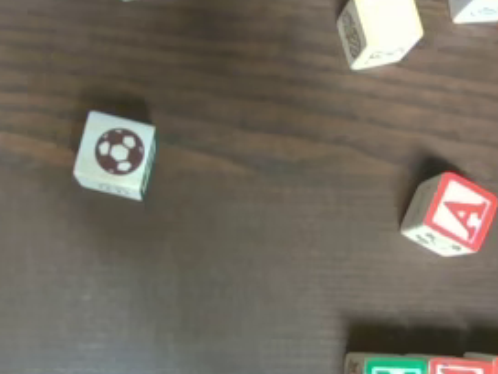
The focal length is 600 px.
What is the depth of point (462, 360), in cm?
27.3
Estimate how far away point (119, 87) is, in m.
0.299
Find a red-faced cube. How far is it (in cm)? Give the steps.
Position in the image: (449, 213)
Edge pixels: (415, 198), (485, 233)
Span in the image = √((485 - 415)² + (233 - 198)²) = 78 px
Actual span ≈ 3.6 cm
Distance from the camera = focal length × actual span / span in the image = 600 × 3.6 / 78 = 27.7 cm
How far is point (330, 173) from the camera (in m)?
0.306
